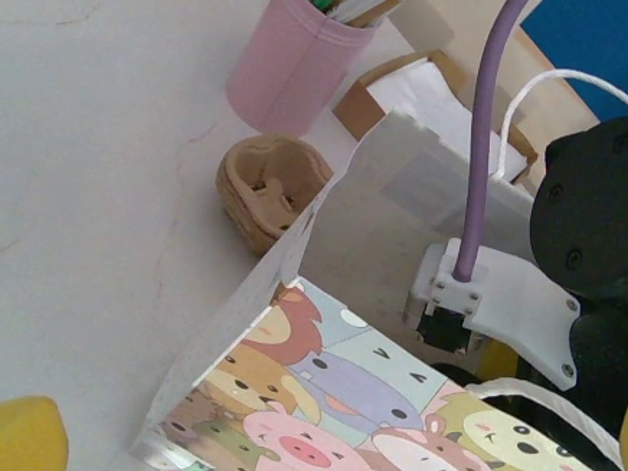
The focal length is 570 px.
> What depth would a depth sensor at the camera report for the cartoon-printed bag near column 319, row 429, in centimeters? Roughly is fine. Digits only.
26
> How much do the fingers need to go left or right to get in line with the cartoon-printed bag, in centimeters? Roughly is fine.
left 1
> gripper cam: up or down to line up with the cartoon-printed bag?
down
